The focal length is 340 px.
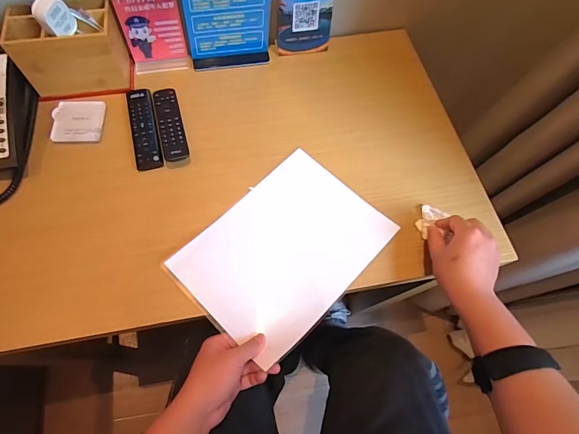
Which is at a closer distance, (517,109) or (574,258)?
(574,258)

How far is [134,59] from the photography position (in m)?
0.617

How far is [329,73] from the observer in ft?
2.144

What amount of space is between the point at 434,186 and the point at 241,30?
430mm

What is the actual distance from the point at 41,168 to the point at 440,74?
0.807 m

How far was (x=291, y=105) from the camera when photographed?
64.3 cm

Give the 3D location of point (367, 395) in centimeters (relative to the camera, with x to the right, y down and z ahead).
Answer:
(9.8, 23.1, 45.7)

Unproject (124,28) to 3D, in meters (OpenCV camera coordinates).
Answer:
(-0.286, -0.326, 0.561)

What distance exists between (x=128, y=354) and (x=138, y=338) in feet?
0.163

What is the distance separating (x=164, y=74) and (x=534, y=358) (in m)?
0.688

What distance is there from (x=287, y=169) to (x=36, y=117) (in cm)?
45.3

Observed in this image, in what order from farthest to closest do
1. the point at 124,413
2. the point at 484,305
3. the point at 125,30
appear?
1. the point at 124,413
2. the point at 125,30
3. the point at 484,305

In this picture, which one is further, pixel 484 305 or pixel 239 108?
pixel 239 108

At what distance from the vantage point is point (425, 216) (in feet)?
1.831

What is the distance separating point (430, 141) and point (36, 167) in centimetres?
66.8

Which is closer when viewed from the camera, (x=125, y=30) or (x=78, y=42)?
(x=78, y=42)

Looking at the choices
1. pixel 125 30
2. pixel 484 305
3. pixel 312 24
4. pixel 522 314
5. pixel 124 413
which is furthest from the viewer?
pixel 124 413

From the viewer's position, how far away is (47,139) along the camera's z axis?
0.549m

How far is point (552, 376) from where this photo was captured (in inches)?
14.36

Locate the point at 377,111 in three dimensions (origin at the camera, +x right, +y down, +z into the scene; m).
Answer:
(0.150, -0.186, 0.625)

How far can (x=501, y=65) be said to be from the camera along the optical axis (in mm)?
688

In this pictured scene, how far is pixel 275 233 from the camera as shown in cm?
53.7

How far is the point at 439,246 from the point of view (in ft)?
1.642
